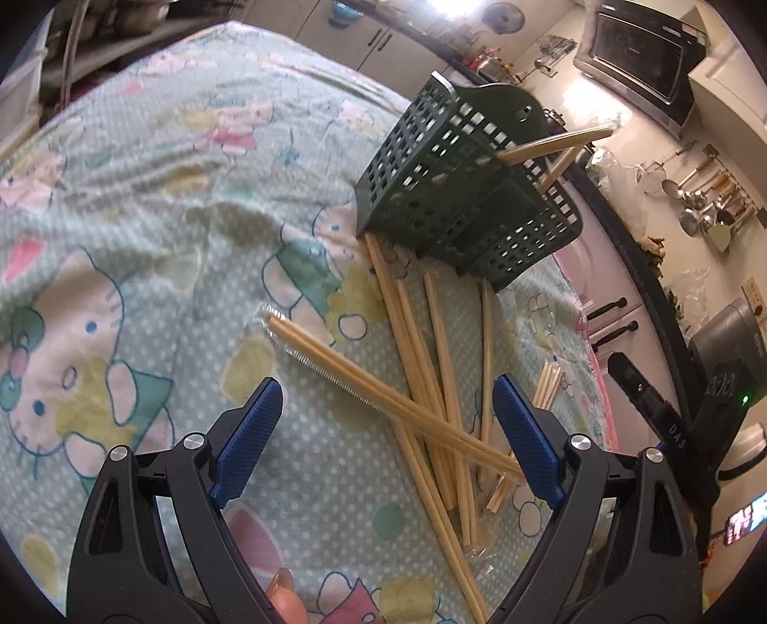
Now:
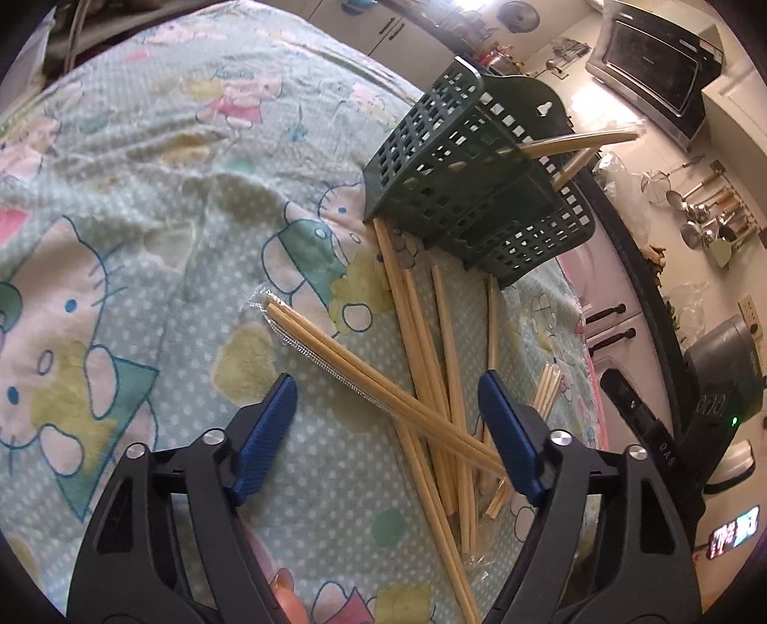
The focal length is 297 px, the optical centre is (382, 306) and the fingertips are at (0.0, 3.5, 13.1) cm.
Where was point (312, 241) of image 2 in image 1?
[307, 259]
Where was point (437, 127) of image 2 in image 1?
[418, 143]
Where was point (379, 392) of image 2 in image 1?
[376, 395]
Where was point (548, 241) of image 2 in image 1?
[538, 242]
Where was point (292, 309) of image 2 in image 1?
[291, 322]
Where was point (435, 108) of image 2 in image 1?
[415, 124]
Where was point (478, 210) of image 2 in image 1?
[464, 219]
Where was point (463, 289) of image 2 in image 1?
[456, 294]
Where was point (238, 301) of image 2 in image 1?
[242, 317]
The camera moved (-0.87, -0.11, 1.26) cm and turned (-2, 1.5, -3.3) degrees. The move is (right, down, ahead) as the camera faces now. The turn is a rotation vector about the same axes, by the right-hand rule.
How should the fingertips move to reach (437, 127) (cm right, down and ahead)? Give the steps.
In image 1: (418, 143)
Lens distortion: too large to triangulate
Depth ≈ 15.3 cm
Right of the camera ≈ 3.3 cm
Down from the camera ≈ -10.8 cm
Offset = (right, down, depth) - fingertips = (3.3, -10.8, 15.3) - (0.0, 3.5, 13.1) = (3.3, -14.3, 2.2) cm
Would closing now pinch that exact spot? no
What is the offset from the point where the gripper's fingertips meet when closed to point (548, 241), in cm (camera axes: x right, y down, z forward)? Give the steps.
In image 1: (538, 242)
Lens distortion: too large to triangulate
Depth ≈ 22.9 cm
Right of the camera ≈ 14.7 cm
Down from the camera ≈ -5.7 cm
Offset = (right, down, depth) - fingertips = (14.7, -5.7, 22.9) - (0.0, 3.5, 13.1) = (14.7, -9.2, 9.8) cm
Would closing now pinch that exact spot? no
